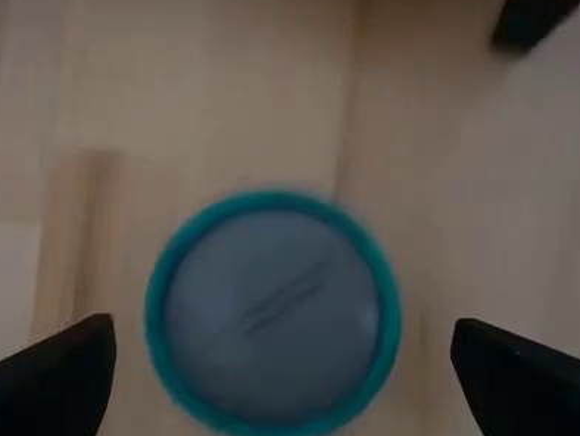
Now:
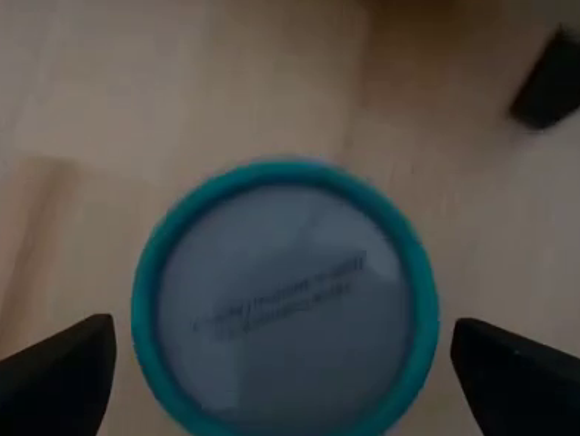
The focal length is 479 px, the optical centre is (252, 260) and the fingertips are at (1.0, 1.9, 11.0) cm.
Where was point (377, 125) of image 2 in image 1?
[374, 83]
